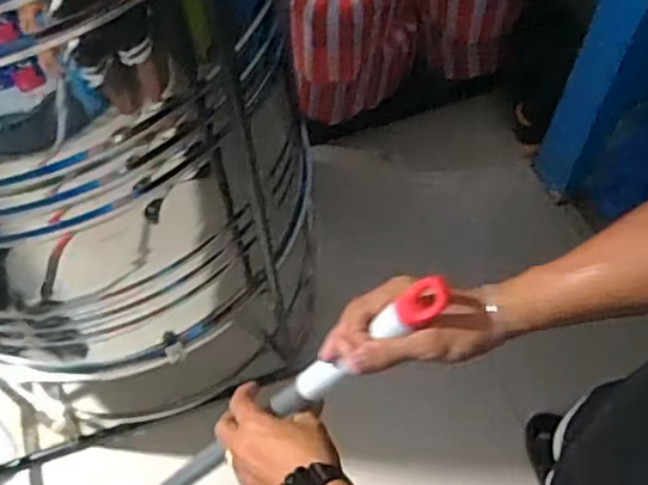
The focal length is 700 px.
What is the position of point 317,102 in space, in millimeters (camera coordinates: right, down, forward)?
(-16, -334, 1653)

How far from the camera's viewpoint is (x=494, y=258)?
1.865 metres

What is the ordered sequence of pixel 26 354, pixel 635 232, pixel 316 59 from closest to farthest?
1. pixel 635 232
2. pixel 26 354
3. pixel 316 59

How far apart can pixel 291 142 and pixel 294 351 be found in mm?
582

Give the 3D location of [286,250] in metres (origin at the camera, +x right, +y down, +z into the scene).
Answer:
(-0.068, 0.013, 1.265)

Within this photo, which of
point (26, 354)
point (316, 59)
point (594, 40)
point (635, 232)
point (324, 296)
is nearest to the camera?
point (635, 232)

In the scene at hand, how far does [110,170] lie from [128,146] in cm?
4.4

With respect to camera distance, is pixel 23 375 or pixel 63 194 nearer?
pixel 63 194

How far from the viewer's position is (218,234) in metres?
1.023

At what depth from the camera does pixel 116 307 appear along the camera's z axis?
3.415 ft

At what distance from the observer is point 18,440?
59.58 inches

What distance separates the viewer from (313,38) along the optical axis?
1502mm

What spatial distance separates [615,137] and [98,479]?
1322 millimetres

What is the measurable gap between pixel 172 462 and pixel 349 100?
916mm

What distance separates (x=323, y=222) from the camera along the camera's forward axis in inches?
71.06

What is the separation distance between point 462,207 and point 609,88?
51.6 cm

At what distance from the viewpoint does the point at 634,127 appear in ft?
4.916

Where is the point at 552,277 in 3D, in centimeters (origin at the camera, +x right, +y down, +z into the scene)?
(17.8, 2.7, 54.8)

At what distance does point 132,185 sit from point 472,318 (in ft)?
1.474

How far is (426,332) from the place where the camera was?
0.572 m

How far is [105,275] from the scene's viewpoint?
48.32 inches

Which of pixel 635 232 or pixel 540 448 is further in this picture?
pixel 540 448

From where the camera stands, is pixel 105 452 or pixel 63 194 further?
pixel 105 452
